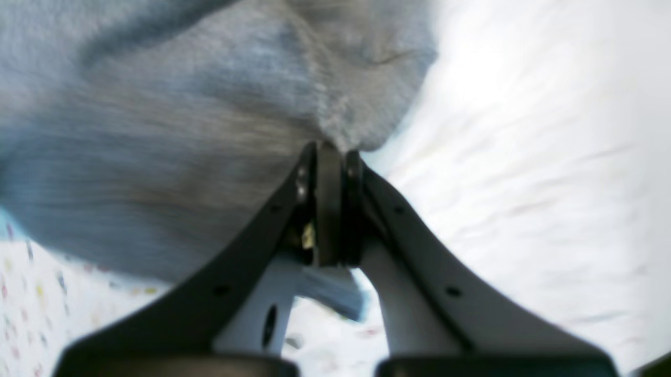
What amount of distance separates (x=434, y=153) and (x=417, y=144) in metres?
0.01

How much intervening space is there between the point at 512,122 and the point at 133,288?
304 millimetres

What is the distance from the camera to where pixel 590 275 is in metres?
0.21

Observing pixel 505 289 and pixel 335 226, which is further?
pixel 505 289

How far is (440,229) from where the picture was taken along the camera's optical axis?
0.688 feet

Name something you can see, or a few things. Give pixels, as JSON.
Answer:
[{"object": "shirt", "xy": [157, 131]}]

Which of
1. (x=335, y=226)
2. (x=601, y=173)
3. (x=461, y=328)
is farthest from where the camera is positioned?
(x=601, y=173)

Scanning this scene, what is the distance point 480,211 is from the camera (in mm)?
209

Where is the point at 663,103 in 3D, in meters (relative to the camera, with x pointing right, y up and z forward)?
(0.237, 0.062, 0.203)

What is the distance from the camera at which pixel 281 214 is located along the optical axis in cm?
8.3

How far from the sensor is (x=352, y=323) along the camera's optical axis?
21.3cm

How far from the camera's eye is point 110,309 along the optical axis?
0.707 feet

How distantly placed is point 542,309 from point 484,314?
213mm

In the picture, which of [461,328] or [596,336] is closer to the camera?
[461,328]

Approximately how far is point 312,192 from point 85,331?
0.810 feet

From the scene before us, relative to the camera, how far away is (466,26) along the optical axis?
20.7 cm

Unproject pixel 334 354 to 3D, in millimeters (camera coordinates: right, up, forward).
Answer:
(-1, -125, 216)

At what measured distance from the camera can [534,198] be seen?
0.21 m
